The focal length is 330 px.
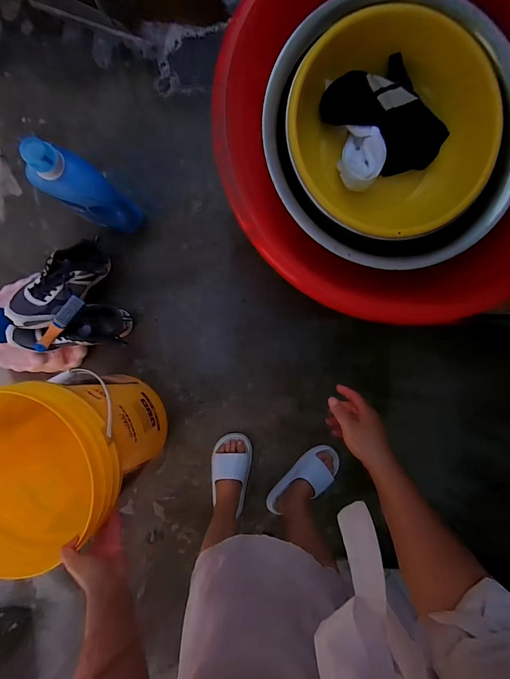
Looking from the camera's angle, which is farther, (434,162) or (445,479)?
(445,479)

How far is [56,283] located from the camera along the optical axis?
2.584ft

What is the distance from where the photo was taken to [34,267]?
37.41 inches

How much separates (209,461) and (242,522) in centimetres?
22.2

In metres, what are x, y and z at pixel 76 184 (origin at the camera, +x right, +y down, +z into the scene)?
(-0.373, -0.323, 0.704)

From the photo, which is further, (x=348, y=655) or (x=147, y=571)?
(x=147, y=571)

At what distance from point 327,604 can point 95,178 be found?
960mm

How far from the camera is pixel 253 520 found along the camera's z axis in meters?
0.993

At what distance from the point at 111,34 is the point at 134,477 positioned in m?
1.104

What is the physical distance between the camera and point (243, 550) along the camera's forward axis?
25.61 inches

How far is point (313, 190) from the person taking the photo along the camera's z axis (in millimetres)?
586

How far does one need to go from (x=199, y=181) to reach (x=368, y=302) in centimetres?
62.4

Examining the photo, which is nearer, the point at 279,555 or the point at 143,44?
the point at 279,555

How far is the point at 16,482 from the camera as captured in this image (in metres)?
0.636

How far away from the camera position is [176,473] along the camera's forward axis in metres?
0.986

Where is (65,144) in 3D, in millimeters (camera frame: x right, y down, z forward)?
(-501, -514, 893)

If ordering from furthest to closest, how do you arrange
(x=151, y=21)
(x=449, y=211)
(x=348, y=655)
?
(x=151, y=21) > (x=449, y=211) > (x=348, y=655)

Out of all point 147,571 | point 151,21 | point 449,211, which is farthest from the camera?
point 147,571

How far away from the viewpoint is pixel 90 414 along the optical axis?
568 millimetres

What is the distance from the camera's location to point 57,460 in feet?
2.266

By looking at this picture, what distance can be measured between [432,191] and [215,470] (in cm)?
86.4

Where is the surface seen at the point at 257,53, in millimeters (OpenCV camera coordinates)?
(4, -455, 545)

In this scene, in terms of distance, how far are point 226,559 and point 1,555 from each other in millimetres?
414
